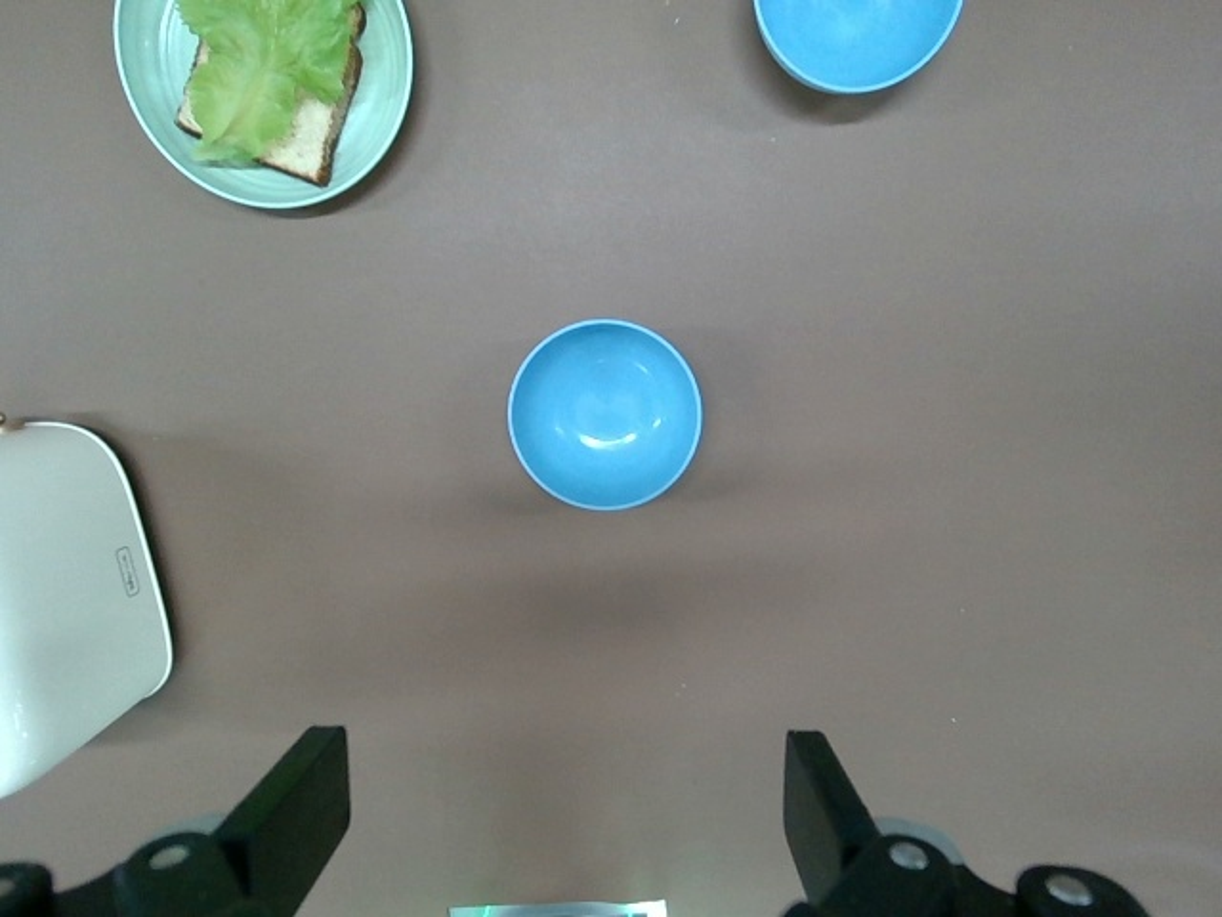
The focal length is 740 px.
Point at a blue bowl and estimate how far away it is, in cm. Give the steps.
Pixel: (604, 400)
Edges: (508, 414), (701, 414)
Apparent span = 701 - 508 = 193 px
Actual span ≈ 13.5 cm
Depth = focal length * actual span / apparent span = 740 * 13.5 / 193 = 51.8 cm
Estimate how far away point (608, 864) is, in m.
0.65
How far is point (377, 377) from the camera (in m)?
0.56
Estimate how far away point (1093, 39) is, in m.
0.51
